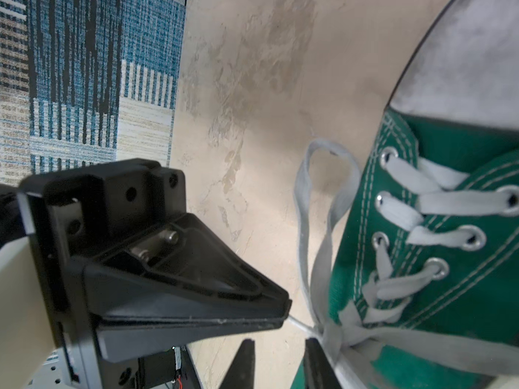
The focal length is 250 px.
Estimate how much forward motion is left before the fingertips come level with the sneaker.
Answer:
11 millimeters.
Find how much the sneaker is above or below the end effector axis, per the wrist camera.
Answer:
39 millimeters up.
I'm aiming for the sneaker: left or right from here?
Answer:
Right.
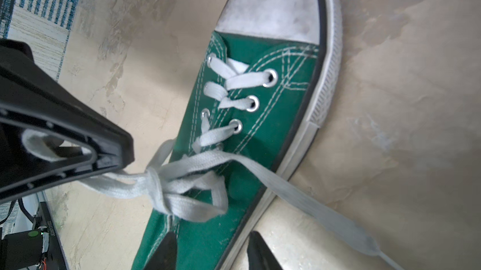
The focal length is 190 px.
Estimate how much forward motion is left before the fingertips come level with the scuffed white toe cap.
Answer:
66 millimeters.
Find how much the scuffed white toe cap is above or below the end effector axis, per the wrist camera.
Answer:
98 millimeters up.
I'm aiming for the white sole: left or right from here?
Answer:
Right.
